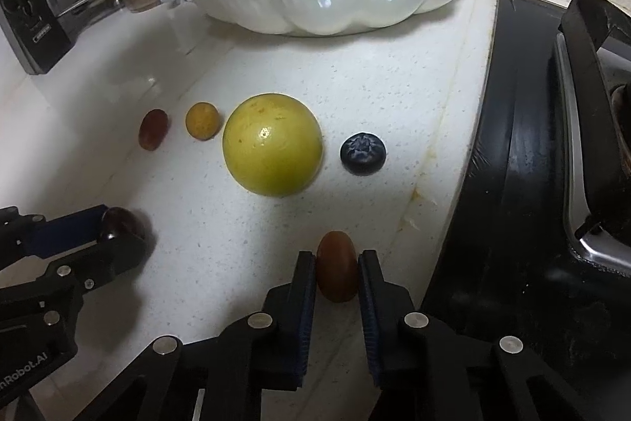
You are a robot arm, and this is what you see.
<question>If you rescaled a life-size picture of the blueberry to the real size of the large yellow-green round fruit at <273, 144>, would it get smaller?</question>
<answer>no</answer>
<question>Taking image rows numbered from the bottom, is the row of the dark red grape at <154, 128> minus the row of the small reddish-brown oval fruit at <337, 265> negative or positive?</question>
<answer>positive</answer>
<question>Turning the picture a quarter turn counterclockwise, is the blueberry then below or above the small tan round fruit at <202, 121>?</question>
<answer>above</answer>
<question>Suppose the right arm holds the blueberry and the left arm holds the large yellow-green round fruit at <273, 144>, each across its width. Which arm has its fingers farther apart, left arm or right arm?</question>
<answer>left arm</answer>
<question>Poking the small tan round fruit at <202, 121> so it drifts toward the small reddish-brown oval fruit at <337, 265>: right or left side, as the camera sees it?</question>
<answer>left</answer>
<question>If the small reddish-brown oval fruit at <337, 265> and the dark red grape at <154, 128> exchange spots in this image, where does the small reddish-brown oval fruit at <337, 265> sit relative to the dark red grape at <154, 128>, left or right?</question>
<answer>left</answer>
